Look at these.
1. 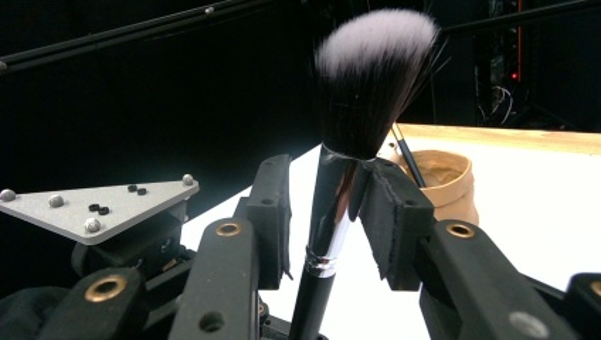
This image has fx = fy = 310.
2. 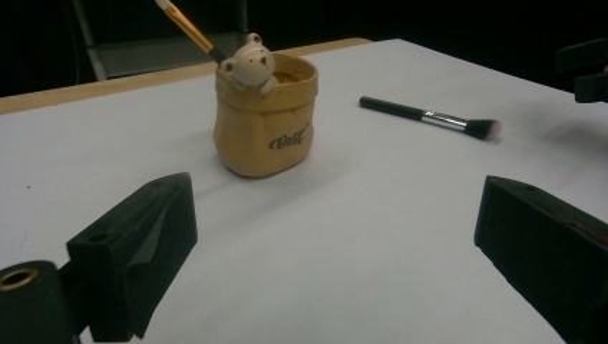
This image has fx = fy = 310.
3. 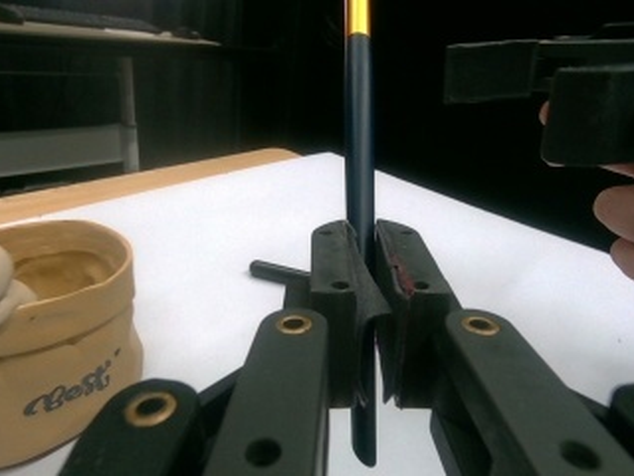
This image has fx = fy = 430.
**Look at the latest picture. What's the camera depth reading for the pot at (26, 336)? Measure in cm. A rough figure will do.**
15 cm

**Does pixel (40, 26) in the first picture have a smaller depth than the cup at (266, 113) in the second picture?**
no

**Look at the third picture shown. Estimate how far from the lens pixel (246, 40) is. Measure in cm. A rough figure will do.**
142 cm

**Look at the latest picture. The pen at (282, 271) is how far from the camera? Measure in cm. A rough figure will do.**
32 cm

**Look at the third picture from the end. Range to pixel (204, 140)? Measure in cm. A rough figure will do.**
116 cm

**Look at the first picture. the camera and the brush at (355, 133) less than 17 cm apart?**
yes

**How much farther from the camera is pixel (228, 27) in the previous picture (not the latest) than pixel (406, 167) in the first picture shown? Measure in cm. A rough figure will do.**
141 cm

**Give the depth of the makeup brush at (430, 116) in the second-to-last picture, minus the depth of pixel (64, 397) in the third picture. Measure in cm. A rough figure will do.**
17 cm

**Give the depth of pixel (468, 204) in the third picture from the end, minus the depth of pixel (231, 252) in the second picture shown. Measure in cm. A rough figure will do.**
7 cm

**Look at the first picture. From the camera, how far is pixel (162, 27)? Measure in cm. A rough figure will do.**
101 cm

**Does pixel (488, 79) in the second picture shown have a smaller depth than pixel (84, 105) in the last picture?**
yes

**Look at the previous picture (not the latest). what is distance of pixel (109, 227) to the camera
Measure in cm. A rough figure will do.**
6 cm

